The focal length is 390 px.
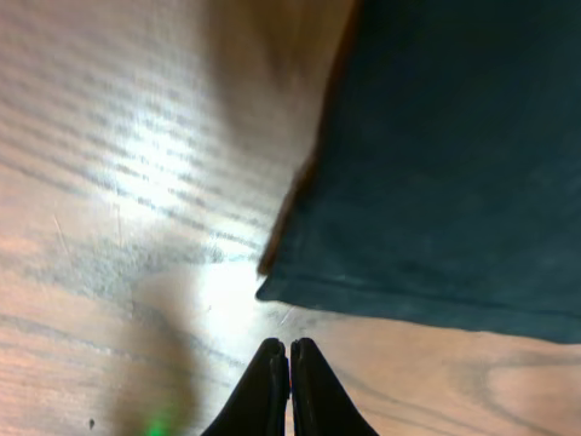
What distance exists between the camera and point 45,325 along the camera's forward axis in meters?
0.17

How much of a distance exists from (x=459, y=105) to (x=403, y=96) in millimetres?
22

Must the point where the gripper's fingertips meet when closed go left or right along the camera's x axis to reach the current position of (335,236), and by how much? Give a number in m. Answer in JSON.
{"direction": "right", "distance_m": 0.020}

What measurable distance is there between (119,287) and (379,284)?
4.47 inches

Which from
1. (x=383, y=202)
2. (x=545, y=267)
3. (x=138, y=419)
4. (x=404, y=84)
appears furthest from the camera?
(x=138, y=419)

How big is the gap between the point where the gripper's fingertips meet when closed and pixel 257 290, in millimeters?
79

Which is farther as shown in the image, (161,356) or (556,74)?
(161,356)

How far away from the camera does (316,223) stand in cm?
16.0

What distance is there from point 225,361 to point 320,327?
5.0cm

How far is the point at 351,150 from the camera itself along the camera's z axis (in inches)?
5.74

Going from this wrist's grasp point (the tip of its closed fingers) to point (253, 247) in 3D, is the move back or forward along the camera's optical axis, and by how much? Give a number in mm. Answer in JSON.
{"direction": "forward", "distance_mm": 67}

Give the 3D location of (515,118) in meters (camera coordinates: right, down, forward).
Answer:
(0.084, -0.037, 0.146)

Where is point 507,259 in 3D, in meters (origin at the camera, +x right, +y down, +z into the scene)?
(0.100, 0.019, 0.180)

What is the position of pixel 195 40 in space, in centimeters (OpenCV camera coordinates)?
(-3.0, -5.5, 12.2)

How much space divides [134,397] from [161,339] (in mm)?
44

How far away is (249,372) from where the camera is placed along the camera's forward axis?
0.07m

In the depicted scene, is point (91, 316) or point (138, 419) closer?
point (91, 316)

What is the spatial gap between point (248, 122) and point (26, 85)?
71mm

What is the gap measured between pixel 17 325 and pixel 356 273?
0.492 feet

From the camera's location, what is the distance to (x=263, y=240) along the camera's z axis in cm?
16.1

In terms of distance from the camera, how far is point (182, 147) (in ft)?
0.46

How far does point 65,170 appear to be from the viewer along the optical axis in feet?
0.45

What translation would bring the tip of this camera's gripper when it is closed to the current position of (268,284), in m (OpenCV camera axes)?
(-0.009, -0.005, 0.077)

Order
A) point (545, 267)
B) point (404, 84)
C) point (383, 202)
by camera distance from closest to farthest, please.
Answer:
1. point (404, 84)
2. point (383, 202)
3. point (545, 267)

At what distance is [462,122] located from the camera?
0.14 m

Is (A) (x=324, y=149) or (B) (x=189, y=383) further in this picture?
(B) (x=189, y=383)

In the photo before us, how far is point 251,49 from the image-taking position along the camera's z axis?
12.5 cm
